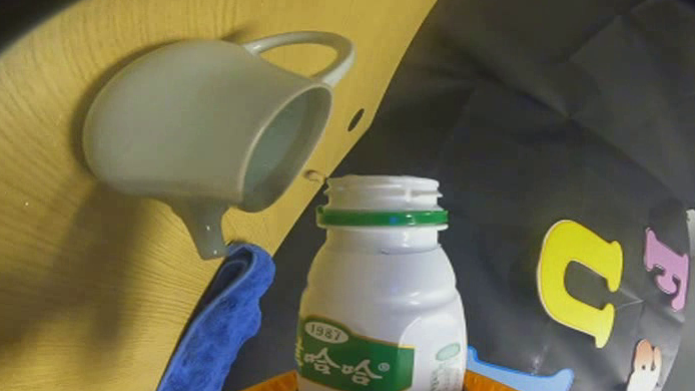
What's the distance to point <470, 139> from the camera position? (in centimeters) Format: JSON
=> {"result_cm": 63.1}
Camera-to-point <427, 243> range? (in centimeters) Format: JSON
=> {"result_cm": 8.9}
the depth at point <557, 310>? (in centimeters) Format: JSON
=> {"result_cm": 48.6}
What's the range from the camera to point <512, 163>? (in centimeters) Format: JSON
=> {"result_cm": 61.6}
